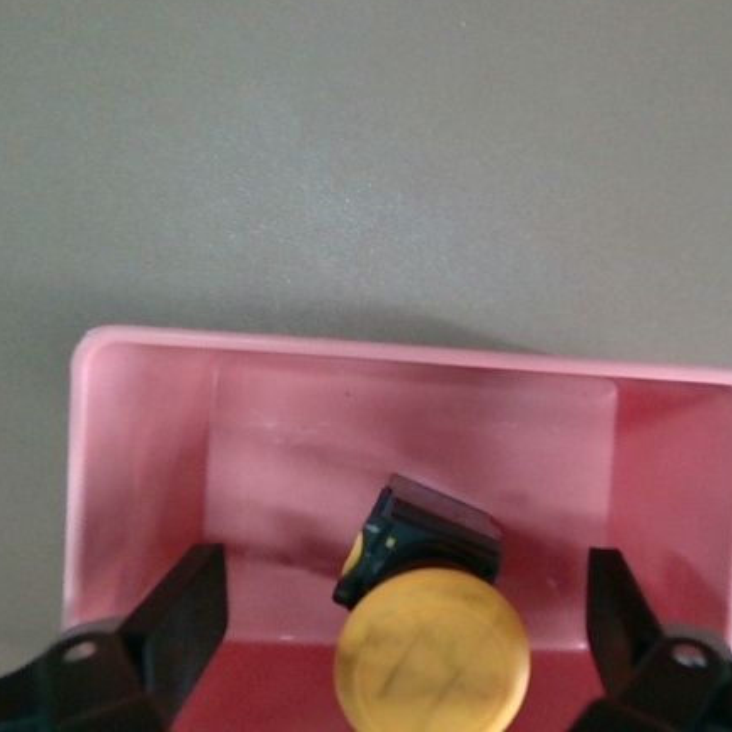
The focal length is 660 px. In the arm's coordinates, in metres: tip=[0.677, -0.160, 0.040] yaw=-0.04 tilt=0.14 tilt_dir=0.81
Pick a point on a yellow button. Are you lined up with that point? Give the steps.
Yellow button: pixel (435, 648)
Spot straight below the gripper: (413, 567)
Offset right in the image: about 0.003 m
Offset up in the image: about -0.002 m
Image right, in the arm's axes = (cos(yaw), sin(yaw)) = (cos(-0.04), sin(-0.04)) = (0.999, -0.040)
Image up, in the arm's axes = (-sin(yaw), cos(yaw)) = (0.040, 0.999)
Move = offset right * image right + offset up * image up = 0.003 * (0.999, -0.040) + (-0.002) * (0.040, 0.999) = (0.003, -0.002) m
Target = tip + move = (0.677, -0.160) + (0.003, -0.002) = (0.680, -0.162) m
Distance to move = sqrt(0.003^2 + (-0.002)^2) = 0.004 m
Lined up (within 0.02 m)? 0.004 < 0.02, so yes
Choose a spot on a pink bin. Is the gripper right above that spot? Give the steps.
Pink bin: pixel (258, 444)
Spot straight below the gripper: (413, 567)
Offset right in the image: about -0.045 m
Offset up in the image: about 0.025 m
Image right, in the arm's axes = (cos(yaw), sin(yaw)) = (cos(-0.04), sin(-0.04)) = (0.999, -0.040)
Image up, in the arm's axes = (-sin(yaw), cos(yaw)) = (0.040, 0.999)
Move = offset right * image right + offset up * image up = -0.045 * (0.999, -0.040) + 0.025 * (0.040, 0.999) = (-0.044, 0.027) m
Target = tip + move = (0.677, -0.160) + (-0.044, 0.027) = (0.633, -0.133) m
Distance to move = sqrt((-0.044)^2 + 0.027^2) = 0.052 m
Lined up (within 0.02 m)? 0.052 >= 0.02, so no
